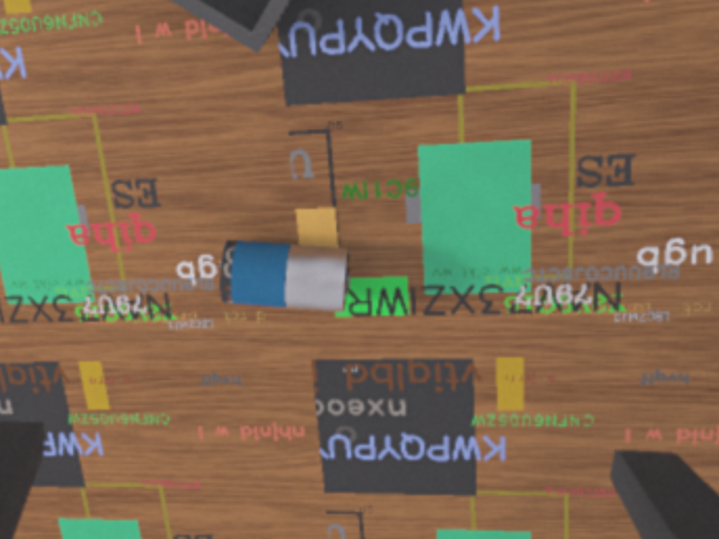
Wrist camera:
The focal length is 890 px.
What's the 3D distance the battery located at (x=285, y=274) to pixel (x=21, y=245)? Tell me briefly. Approximately 12.4 centimetres.
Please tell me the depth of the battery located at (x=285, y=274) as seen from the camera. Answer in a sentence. The battery located at (x=285, y=274) sits about 35.0 centimetres away.
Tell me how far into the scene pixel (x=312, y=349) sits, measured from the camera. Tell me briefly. Depth: 39.3 centimetres.
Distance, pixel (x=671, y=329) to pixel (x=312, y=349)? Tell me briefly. Best guess: 14.6 centimetres.
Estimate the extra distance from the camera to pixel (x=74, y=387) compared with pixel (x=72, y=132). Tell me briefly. Roughly 5.6 centimetres farther from the camera.
